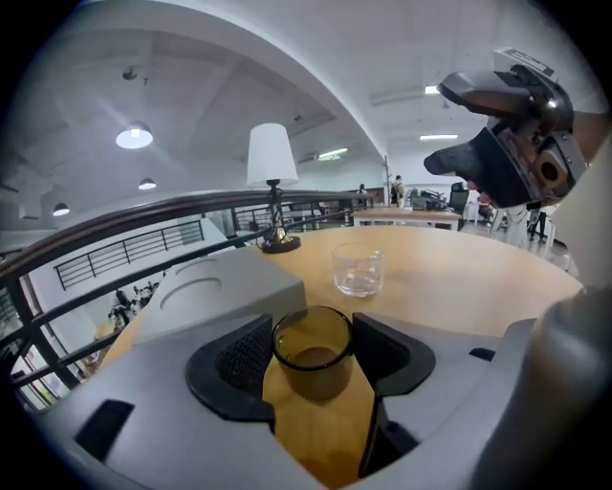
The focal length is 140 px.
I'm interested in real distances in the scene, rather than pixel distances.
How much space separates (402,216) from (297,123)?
4.236 metres

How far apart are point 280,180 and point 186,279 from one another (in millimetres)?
338

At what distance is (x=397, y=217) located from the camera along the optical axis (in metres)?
1.199

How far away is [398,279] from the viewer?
0.214 meters

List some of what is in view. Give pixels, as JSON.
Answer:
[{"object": "cup", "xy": [313, 352]}]

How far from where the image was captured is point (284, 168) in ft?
1.226

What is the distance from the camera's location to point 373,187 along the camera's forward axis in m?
5.717

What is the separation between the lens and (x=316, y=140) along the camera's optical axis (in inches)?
181.31

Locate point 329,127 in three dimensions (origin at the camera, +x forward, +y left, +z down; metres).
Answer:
(3.757, -0.590, -3.564)

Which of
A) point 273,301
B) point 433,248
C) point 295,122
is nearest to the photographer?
point 273,301

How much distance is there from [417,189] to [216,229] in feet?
19.783

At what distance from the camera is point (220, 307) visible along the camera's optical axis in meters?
0.115

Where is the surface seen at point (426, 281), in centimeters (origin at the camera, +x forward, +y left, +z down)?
(19.3, -18.5, 6.2)

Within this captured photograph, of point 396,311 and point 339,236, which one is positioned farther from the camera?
point 339,236

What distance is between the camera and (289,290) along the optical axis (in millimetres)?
142

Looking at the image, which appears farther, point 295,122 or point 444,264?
point 295,122

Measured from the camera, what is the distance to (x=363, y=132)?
213.3cm

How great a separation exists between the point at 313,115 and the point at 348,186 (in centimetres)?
355.3
